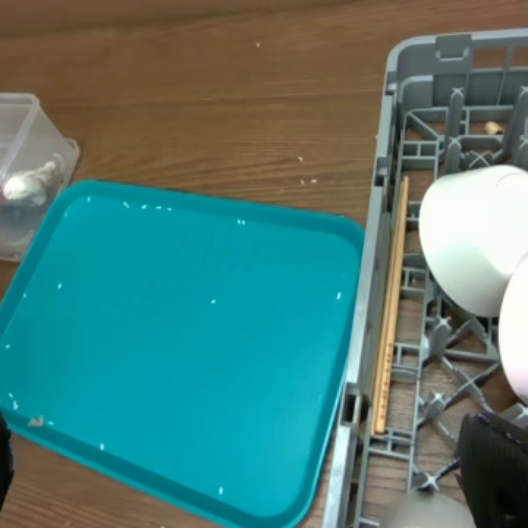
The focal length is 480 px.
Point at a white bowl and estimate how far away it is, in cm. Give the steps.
Location: (492, 219)
Endpoints: (434, 182), (518, 262)
Size in pixels = √((518 - 434)² + (262 - 182)²) = 116 px
Real size ≈ 8.5 cm
Depth = focal length · real size / size in pixels = 480 · 8.5 / 116 = 35.2 cm
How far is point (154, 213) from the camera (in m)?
0.575
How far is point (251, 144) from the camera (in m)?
0.577
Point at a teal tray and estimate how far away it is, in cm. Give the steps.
Location: (159, 361)
Endpoints: (129, 482), (201, 197)
Size in pixels = √((201 - 129)² + (482 - 197)²) = 294 px
Real size ≈ 30.5 cm
Depth = focal length · real size / size in pixels = 480 · 30.5 / 294 = 49.8 cm
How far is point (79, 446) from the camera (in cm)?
47.4
